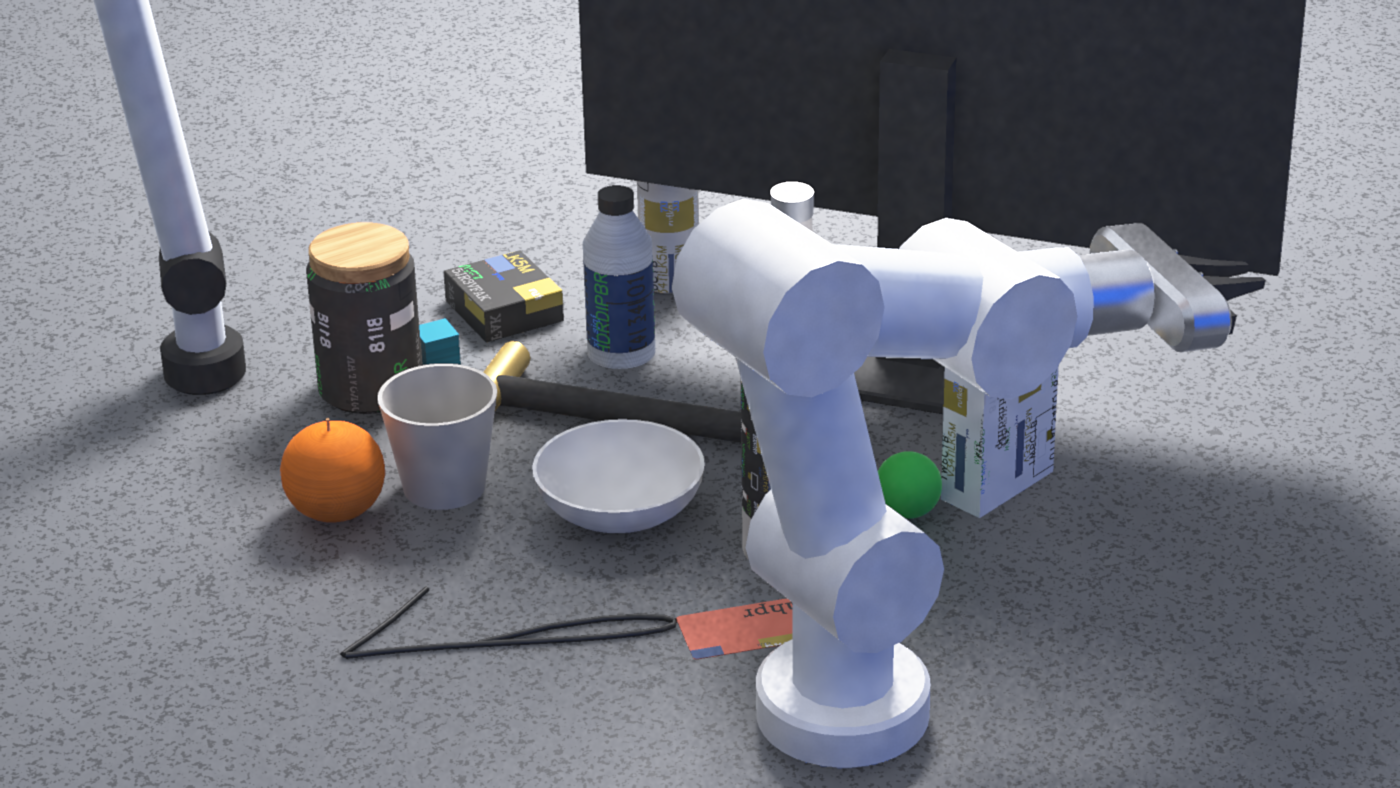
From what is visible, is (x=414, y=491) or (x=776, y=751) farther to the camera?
(x=414, y=491)

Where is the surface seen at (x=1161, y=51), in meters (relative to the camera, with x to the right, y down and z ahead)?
(0.352, -0.262, 2.210)

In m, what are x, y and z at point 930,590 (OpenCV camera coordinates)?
(0.154, 0.131, 1.927)

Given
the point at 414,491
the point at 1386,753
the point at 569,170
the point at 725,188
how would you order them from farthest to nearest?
the point at 569,170
the point at 725,188
the point at 414,491
the point at 1386,753

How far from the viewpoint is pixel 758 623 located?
2.104 metres

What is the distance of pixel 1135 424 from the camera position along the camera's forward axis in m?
2.330

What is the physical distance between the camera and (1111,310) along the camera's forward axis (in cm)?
198.4

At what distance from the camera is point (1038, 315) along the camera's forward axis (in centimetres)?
193.5

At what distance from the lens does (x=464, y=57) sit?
2957 millimetres

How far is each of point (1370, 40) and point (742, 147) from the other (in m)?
0.880

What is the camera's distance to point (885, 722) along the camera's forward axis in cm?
194.8

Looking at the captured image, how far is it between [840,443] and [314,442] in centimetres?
52.2

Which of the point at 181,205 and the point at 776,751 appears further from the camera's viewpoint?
the point at 181,205

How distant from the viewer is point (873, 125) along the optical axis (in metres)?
2.328

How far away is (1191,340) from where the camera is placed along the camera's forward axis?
77.69 inches

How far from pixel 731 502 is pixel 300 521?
13.11 inches

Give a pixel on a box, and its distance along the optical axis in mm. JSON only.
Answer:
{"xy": [503, 296], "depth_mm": 2465}

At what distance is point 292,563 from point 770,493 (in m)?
0.433

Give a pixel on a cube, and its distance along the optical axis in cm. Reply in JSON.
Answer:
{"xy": [439, 343], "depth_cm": 240.9}
